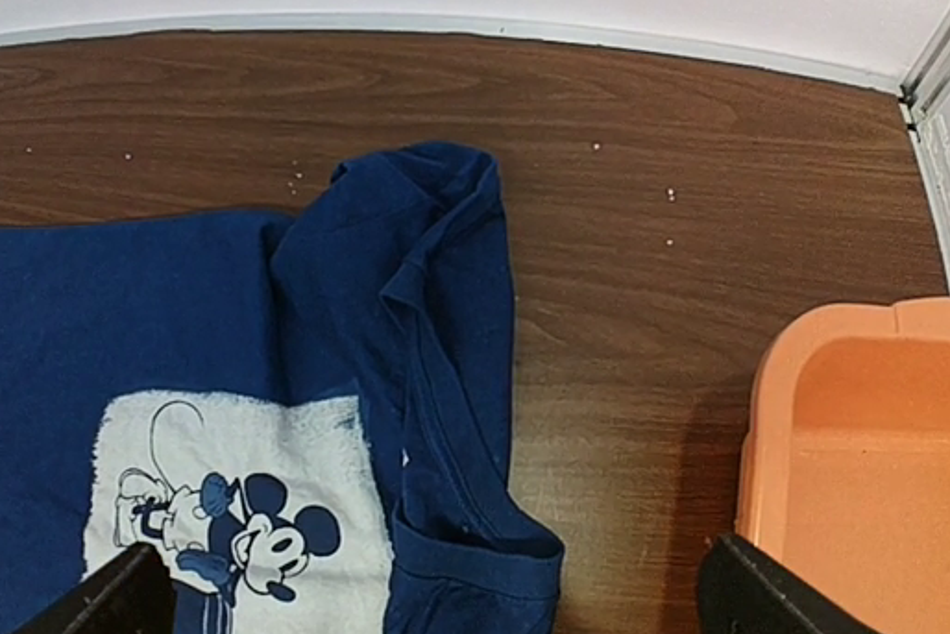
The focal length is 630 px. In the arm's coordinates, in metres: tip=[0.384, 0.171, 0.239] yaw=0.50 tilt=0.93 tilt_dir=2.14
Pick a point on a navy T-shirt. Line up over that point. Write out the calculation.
Navy T-shirt: at (259, 394)
Going straight down, the gripper lands at: (473, 576)
Error right in the image ≈ -0.113 m
Error up in the image ≈ 0.095 m
Image right, in the arm's axes = (cos(yaw), sin(yaw)) = (cos(0.50), sin(0.50)) = (0.878, 0.479)
Image up, in the arm's axes = (-sin(yaw), cos(yaw)) = (-0.479, 0.878)
Move = error right * image right + error up * image up = -0.113 * (0.878, 0.479) + 0.095 * (-0.479, 0.878) = (-0.145, 0.029) m
New position = tip + move = (0.384, 0.171) + (-0.145, 0.029) = (0.239, 0.200) m
Distance to move = sqrt((-0.145)^2 + 0.029^2) = 0.148 m
Lined up before the move (within 0.02 m)? 0.148 >= 0.02, so no
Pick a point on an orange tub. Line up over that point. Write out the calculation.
Orange tub: at (875, 453)
Going straight down, the gripper lands at: (473, 576)
Error right in the image ≈ 0.238 m
Error up in the image ≈ 0.039 m
Image right, in the arm's axes = (cos(yaw), sin(yaw)) = (cos(0.50), sin(0.50)) = (0.878, 0.479)
Image up, in the arm's axes = (-sin(yaw), cos(yaw)) = (-0.479, 0.878)
Move = error right * image right + error up * image up = 0.238 * (0.878, 0.479) + 0.039 * (-0.479, 0.878) = (0.190, 0.148) m
New position = tip + move = (0.384, 0.171) + (0.190, 0.148) = (0.574, 0.319) m
Distance to move = sqrt(0.190^2 + 0.148^2) = 0.241 m
Lined up before the move (within 0.02 m)? 0.241 >= 0.02, so no
